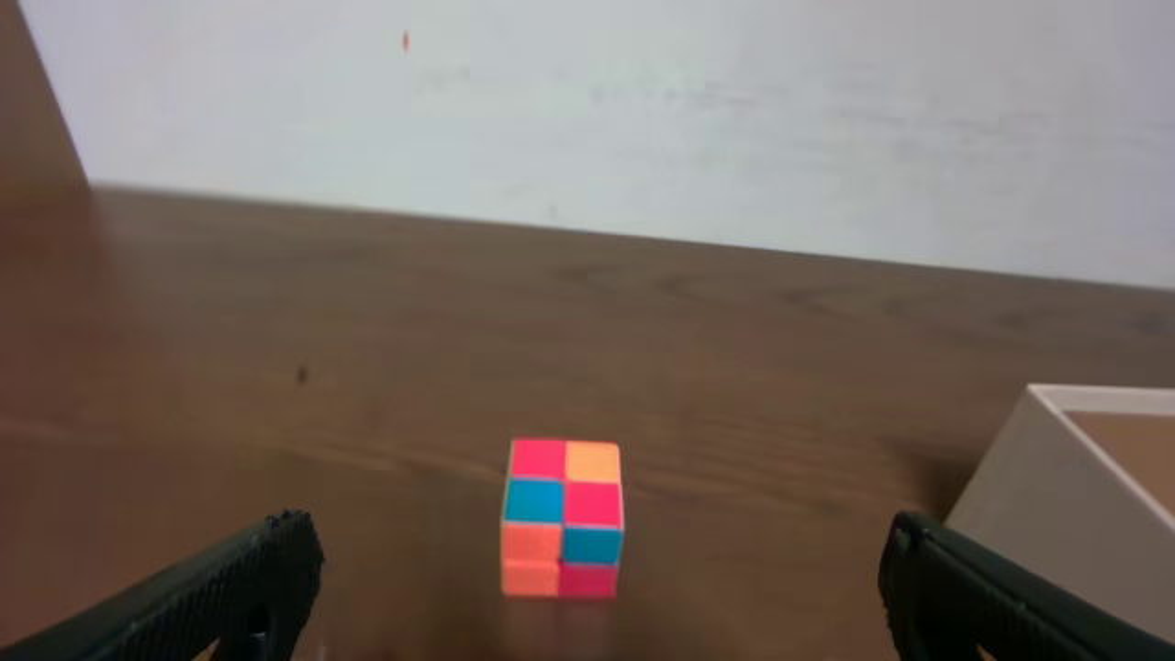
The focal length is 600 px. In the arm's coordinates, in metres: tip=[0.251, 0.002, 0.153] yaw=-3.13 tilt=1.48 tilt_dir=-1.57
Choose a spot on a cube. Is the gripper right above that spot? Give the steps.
Cube: pixel (564, 496)
Spot straight below the gripper: below the picture
Error right in the picture ≈ -0.001 m
Error up in the picture ≈ 0.114 m
Picture right, in the arm's axes = (cos(yaw), sin(yaw)) = (cos(-3.13), sin(-3.13)) = (-1.000, -0.012)
Picture up, in the arm's axes = (-sin(yaw), cos(yaw)) = (0.012, -1.000)
Move = error right × picture right + error up × picture up = -0.001 × (-1.000, -0.012) + 0.114 × (0.012, -1.000) = (0.002, -0.114) m
Target = tip + move = (0.251, 0.002) + (0.002, -0.114) = (0.253, -0.112) m
Length of the move = √(0.002² + (-0.114)²) = 0.114 m
Lined up (within 0.02 m)? 0.114 ≥ 0.02, so no
